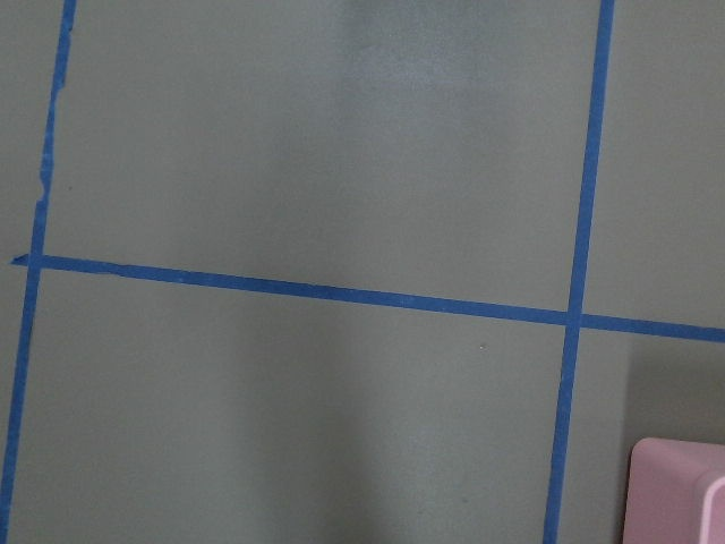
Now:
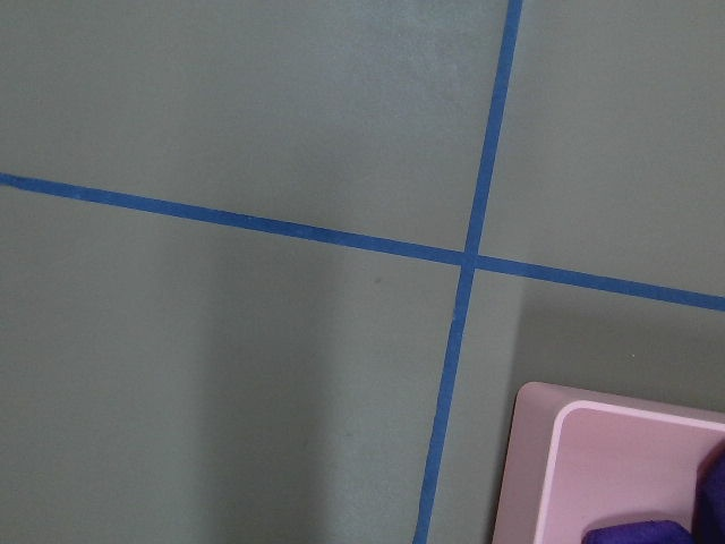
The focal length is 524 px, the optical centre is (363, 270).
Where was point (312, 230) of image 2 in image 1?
[413, 299]
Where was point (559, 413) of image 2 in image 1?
[708, 489]
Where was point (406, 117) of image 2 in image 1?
[500, 181]
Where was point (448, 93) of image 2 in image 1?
[540, 154]
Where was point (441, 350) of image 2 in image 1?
[551, 411]
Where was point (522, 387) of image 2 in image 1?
[638, 443]
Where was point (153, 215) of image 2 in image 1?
[256, 294]
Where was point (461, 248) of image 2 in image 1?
[564, 309]
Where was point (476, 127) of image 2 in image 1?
[571, 186]
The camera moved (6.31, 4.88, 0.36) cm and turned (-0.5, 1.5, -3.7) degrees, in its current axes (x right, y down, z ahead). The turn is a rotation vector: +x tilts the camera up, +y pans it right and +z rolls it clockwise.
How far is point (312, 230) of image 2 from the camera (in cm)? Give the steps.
Match in image 1: (413, 299)
Lens distortion: small
With the camera's turn undone = (413, 299) rotated by (0.5, -1.5, 3.7) degrees = (397, 297)
Shift in x = 397 - 312 = 85 px
Pixels from centre = 397 - 363 = 34 px
Depth = (focal length * move right - pixels from centre * move ahead) / shift = (524 * 6.31 - 34 * 0.36) / 85 = (3306.44 - 12.24) / 85 = 3294.2 / 85 = 38.8 cm
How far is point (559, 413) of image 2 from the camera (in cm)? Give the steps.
Match in image 1: (708, 489)
Lens distortion: small
With the camera's turn undone = (708, 489) rotated by (0.5, -1.5, 3.7) degrees = (673, 501)
Shift in x = 673 - 559 = 114 px
Pixels from centre = 673 - 363 = 310 px
Depth = (focal length * move right - pixels from centre * move ahead) / shift = (524 * 6.31 - 310 * 0.36) / 114 = (3306.44 - 111.6) / 114 = 3194.84 / 114 = 28.0 cm
